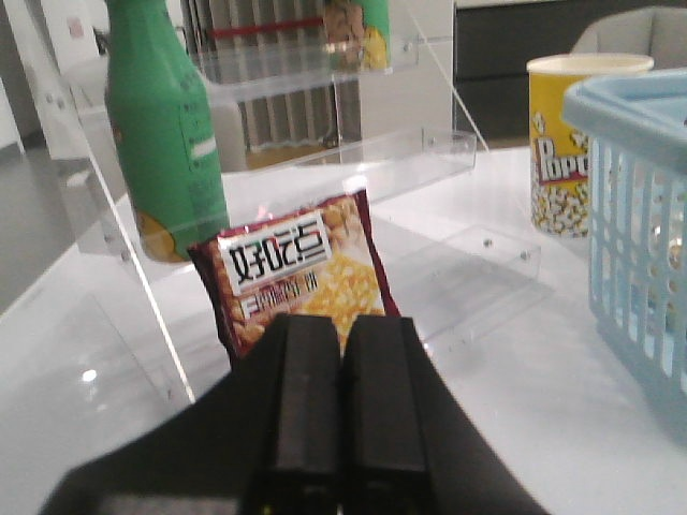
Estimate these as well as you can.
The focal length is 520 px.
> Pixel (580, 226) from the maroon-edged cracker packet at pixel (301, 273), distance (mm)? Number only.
359
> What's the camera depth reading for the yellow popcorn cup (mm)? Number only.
544
